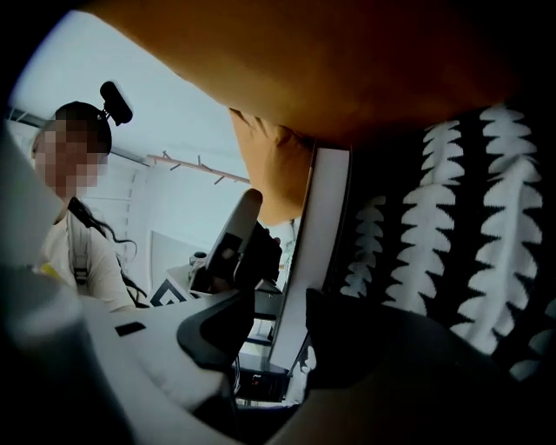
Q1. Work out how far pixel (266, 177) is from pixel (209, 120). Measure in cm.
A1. ~62.2 cm

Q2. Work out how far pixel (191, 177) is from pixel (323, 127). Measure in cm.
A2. ~197.8 cm

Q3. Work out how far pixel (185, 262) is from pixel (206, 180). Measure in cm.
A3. ~134.4 cm

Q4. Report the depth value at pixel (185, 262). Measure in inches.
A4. ~71.7 in

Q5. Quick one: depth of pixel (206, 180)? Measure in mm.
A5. ~1588 mm

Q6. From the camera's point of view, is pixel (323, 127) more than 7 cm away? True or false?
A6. true

